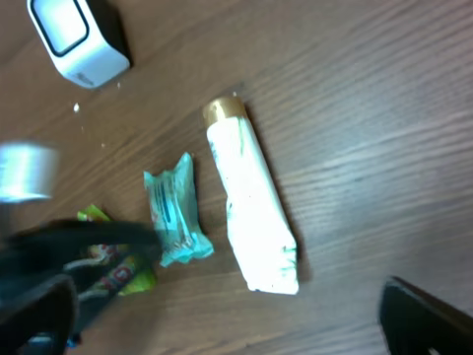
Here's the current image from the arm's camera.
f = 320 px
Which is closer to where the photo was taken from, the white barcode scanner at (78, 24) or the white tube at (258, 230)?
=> the white tube
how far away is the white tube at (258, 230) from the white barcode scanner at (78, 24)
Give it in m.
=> 0.340 m
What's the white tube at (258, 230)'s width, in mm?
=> 53 mm
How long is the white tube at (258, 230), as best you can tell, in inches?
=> 8.3 in
